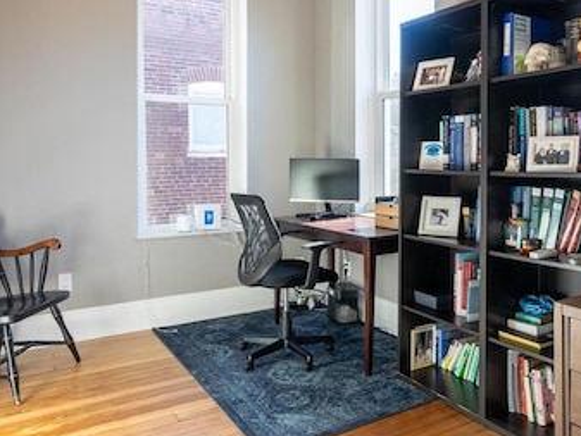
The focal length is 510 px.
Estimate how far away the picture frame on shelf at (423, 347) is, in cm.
274.8
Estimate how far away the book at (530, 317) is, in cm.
213.9
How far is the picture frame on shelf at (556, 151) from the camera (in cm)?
206.5
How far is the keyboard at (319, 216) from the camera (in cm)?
362.7
